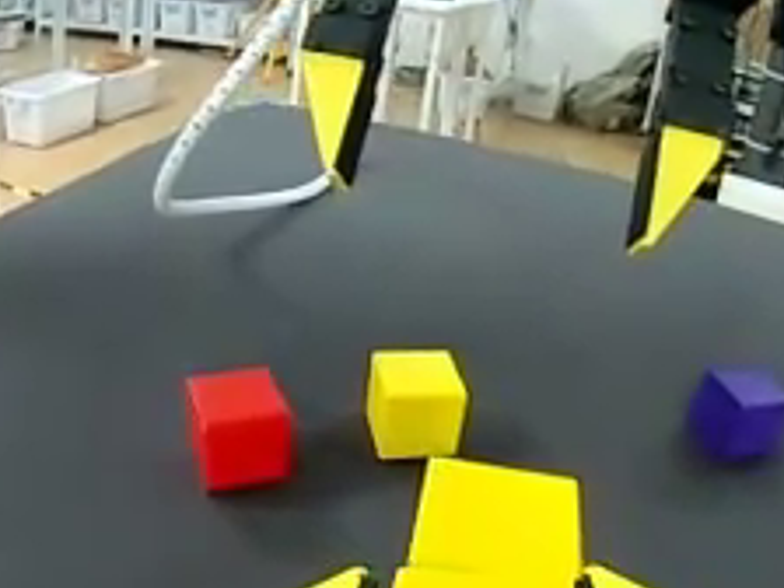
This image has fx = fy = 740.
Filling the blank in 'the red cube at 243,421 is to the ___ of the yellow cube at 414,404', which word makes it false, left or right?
Right

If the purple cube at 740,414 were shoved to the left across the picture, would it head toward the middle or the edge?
The middle

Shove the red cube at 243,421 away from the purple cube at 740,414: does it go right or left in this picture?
Left

